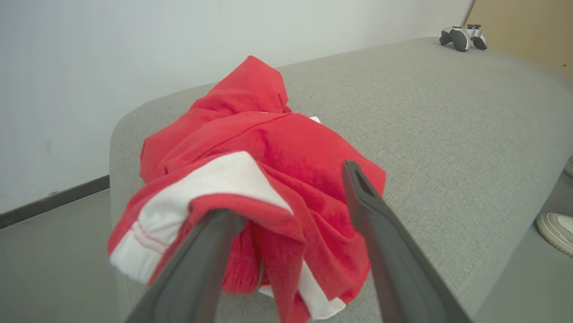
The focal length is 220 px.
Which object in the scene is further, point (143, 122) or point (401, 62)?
point (401, 62)

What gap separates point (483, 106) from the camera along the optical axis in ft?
1.265

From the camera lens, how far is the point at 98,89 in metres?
0.573

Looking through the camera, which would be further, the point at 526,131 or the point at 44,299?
the point at 44,299

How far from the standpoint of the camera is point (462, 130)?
0.332m

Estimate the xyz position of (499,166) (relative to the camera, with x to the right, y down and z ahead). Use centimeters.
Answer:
(28.2, -1.5, 28.2)

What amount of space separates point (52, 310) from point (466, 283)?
0.803 meters

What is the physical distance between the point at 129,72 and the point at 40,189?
1.522 ft

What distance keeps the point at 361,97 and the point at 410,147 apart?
137mm

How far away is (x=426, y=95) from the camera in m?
0.401

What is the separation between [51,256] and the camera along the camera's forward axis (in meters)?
0.577

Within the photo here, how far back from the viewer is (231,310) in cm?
17.8

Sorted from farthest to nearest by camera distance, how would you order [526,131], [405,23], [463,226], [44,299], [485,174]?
1. [405,23]
2. [44,299]
3. [526,131]
4. [485,174]
5. [463,226]

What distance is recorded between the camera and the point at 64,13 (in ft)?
1.473

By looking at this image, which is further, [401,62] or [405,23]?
[405,23]

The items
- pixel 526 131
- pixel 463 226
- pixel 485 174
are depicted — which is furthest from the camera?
pixel 526 131

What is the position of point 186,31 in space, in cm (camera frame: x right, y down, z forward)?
(-27.2, -39.9, 59.3)

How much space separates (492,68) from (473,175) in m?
0.472

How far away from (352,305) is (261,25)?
2.507ft

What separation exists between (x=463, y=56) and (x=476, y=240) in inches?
24.00

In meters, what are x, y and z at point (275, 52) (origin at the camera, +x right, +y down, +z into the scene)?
(-0.039, -0.426, 0.751)

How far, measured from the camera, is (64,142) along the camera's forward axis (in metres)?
0.605

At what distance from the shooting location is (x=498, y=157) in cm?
29.5
